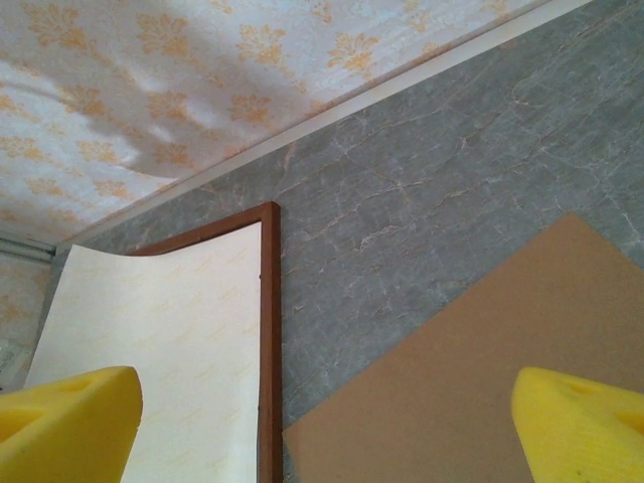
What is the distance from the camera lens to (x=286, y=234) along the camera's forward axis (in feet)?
1.41

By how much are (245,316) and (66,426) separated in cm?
36.1

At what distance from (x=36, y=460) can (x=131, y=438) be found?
0.102 ft

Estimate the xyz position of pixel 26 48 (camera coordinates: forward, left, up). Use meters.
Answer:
(0.378, 0.290, 0.183)

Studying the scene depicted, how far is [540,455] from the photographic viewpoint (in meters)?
0.08

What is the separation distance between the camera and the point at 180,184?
579mm

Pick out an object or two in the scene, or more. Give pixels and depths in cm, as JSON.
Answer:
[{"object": "grey table", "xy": [423, 192], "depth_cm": 35.8}]

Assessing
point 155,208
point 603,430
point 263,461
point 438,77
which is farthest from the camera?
point 155,208

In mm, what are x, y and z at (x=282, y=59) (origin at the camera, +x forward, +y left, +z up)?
(411, 46, 187)

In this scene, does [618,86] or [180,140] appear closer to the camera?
[618,86]

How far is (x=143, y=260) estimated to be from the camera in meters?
0.56

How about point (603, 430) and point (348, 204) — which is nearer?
point (603, 430)

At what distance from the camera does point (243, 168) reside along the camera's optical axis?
505 mm

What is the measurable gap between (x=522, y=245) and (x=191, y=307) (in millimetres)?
366

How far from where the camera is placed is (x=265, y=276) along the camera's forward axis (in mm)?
411

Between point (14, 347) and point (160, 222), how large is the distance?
15.96 inches

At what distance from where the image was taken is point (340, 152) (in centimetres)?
42.5

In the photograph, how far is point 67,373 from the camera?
0.58 metres
